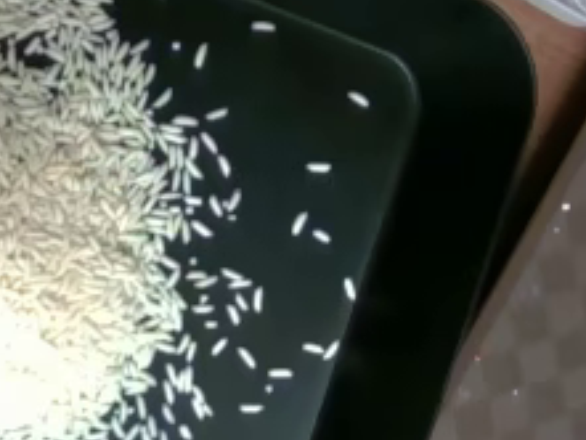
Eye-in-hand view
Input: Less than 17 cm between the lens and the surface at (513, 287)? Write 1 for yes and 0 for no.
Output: 0
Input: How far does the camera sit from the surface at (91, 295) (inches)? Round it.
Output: ~9 in
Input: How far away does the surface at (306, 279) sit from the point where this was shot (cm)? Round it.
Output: ~25 cm
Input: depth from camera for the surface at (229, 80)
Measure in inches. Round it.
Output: ~10 in
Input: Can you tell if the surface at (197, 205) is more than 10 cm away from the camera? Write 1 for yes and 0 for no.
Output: 1
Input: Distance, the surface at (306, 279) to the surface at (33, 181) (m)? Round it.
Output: ~0.08 m
